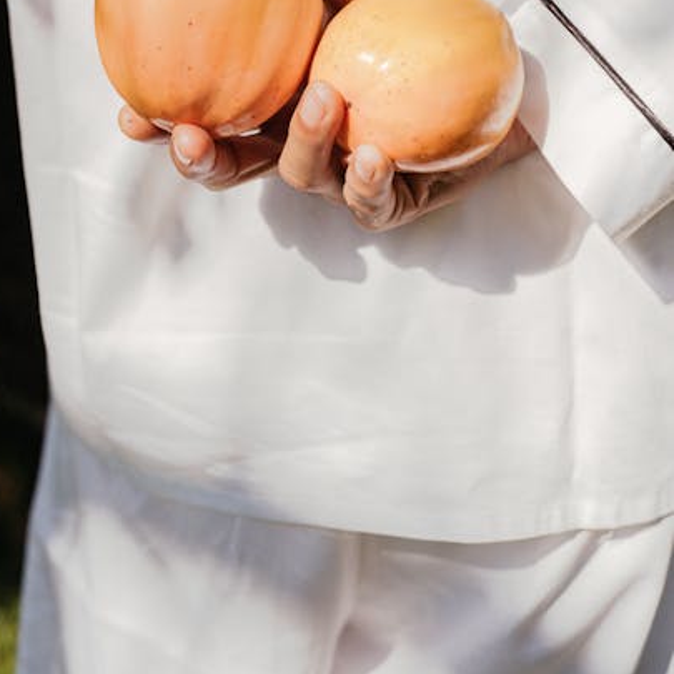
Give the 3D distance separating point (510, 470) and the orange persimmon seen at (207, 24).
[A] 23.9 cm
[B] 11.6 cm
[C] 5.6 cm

[A] 23.9 cm

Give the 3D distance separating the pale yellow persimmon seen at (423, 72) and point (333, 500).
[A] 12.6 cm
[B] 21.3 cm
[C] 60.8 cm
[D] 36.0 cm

[B] 21.3 cm

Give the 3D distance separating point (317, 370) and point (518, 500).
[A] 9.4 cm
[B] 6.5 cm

[A] 9.4 cm

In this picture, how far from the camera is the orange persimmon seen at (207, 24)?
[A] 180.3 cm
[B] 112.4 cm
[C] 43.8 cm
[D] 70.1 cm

[D] 70.1 cm

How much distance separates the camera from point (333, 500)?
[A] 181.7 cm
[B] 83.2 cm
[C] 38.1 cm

[B] 83.2 cm

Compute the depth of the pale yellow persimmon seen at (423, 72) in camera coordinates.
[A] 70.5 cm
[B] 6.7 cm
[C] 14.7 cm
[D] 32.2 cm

[A] 70.5 cm

